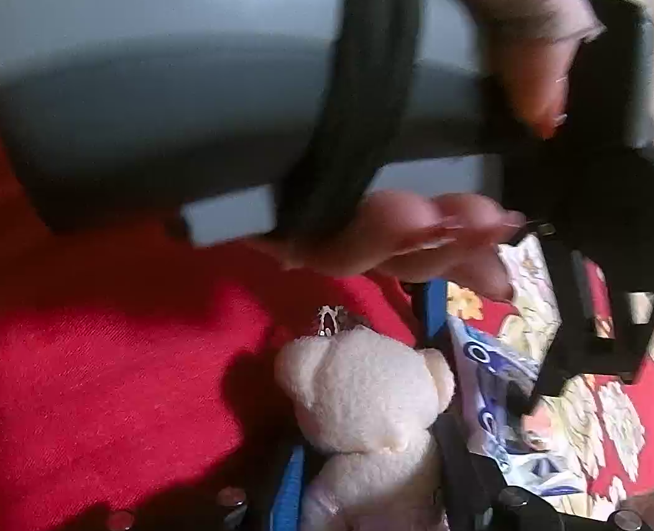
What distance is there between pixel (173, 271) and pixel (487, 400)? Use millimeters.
approximately 113 mm
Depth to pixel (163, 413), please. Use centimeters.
approximately 7.9 cm
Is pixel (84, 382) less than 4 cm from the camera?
no
